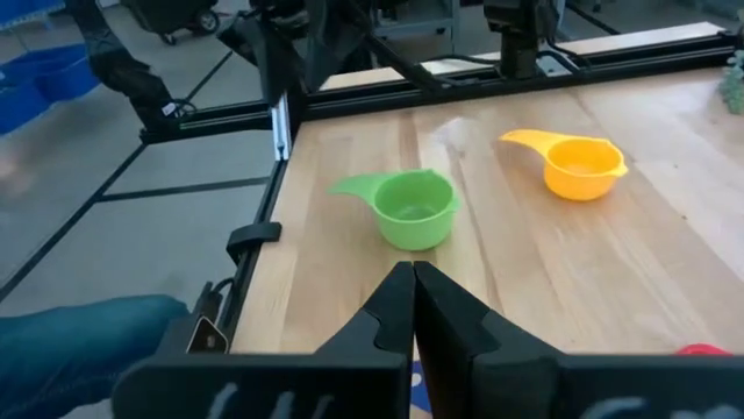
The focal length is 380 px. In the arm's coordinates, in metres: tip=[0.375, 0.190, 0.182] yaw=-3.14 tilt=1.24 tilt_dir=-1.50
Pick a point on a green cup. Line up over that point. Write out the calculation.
Green cup: pixel (409, 210)
Where the gripper would land: below the picture
Offset right in the picture ≈ -0.010 m
Offset up in the picture ≈ 0.225 m
Picture right, in the arm's axes = (cos(yaw), sin(yaw)) = (cos(-3.14), sin(-3.14)) = (-1.000, -0.002)
Picture up, in the arm's axes = (-sin(yaw), cos(yaw)) = (0.002, -1.000)
Move = offset right × picture right + offset up × picture up = -0.010 × (-1.000, -0.002) + 0.225 × (0.002, -1.000) = (0.010, -0.225) m
New position = tip + move = (0.375, 0.190) + (0.010, -0.225) = (0.385, -0.035) m
Distance to move = √(0.010² + (-0.225)²) = 0.225 m
Lined up already (within 0.02 m)? 0.225 ≥ 0.02, so no
